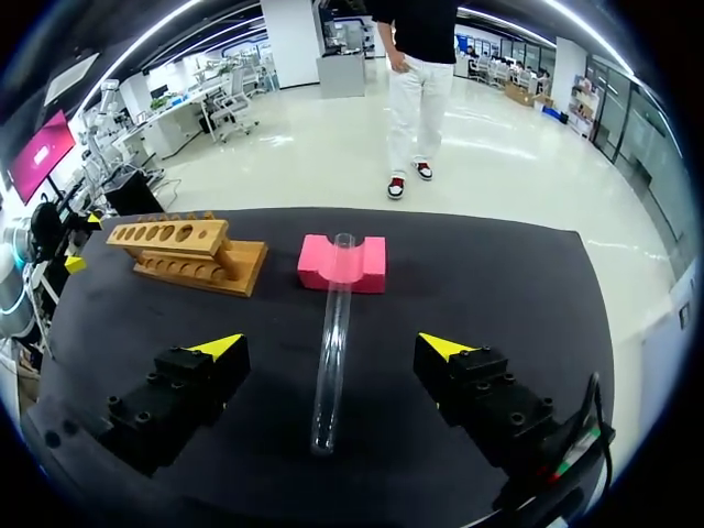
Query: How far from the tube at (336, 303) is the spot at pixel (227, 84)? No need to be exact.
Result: 3.7 m
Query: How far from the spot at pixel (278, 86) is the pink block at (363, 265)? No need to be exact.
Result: 5.4 m
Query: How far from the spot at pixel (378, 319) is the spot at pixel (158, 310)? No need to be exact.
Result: 0.3 m
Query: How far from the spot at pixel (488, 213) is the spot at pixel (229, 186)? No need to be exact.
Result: 2.0 m
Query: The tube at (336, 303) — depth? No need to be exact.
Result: 0.2 m
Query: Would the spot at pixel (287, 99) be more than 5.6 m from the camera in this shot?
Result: no
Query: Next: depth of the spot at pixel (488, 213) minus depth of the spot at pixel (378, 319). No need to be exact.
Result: 1.1 m
